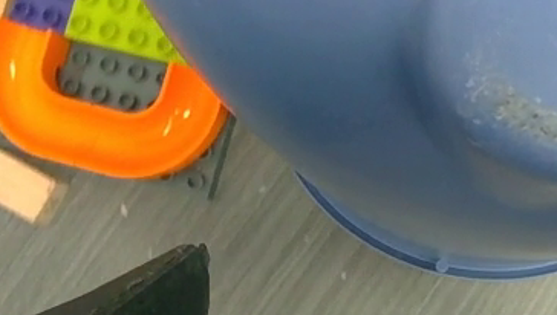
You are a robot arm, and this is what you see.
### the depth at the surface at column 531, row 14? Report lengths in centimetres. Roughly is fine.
roughly 8 centimeters

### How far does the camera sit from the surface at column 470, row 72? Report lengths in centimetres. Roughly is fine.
roughly 8 centimeters

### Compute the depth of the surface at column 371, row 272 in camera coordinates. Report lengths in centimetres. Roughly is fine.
roughly 34 centimeters

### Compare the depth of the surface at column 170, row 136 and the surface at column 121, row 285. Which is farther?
the surface at column 170, row 136

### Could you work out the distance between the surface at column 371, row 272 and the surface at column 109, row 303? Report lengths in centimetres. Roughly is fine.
roughly 24 centimeters

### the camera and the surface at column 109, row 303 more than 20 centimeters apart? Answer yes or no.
no

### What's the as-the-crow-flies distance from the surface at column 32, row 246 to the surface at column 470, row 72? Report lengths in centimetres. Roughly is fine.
roughly 35 centimeters

